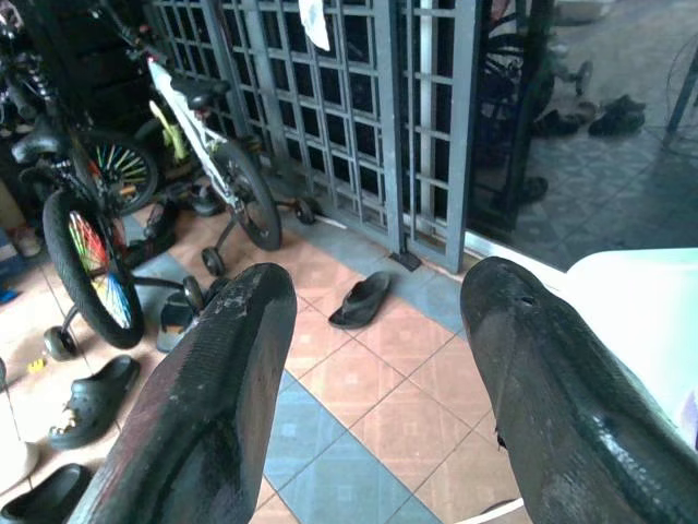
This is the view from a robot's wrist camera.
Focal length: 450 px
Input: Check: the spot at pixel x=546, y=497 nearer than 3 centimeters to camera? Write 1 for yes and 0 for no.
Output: 0
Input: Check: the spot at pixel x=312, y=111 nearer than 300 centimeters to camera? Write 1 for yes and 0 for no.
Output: 1
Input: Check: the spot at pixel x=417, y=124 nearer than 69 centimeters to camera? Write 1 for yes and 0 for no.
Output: 0
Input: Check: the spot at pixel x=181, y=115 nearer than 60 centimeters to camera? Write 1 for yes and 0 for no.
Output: 0
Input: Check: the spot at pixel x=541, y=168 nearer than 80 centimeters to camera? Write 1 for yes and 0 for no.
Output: 0
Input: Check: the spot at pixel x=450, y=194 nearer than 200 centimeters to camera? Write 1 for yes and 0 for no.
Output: 1
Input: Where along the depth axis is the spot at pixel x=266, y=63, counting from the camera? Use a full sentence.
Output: The distance from the camera to the spot at pixel x=266, y=63 is 139.9 centimeters.
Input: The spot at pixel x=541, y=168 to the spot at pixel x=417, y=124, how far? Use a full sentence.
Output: Going straight from the spot at pixel x=541, y=168 to the spot at pixel x=417, y=124 covers 32.9 centimeters.
